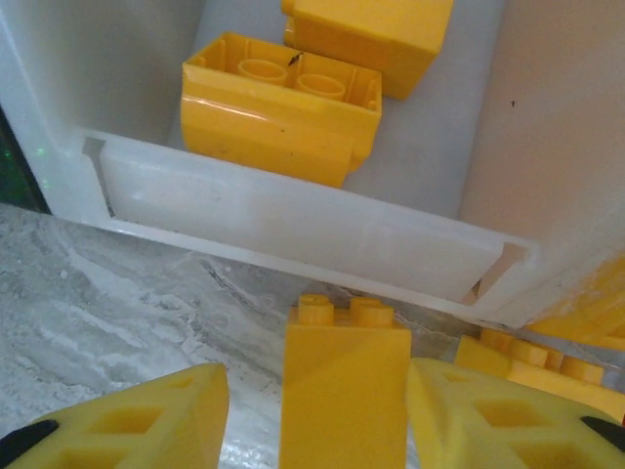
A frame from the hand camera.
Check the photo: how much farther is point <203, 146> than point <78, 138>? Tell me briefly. It's 22 mm deeper.
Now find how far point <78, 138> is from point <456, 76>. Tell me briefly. They're about 115 mm apart.
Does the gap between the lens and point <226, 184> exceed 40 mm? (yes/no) yes
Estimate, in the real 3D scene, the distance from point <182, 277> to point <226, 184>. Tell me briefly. Roughly 55 mm.
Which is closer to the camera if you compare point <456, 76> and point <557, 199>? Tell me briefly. Point <557, 199> sits closer.
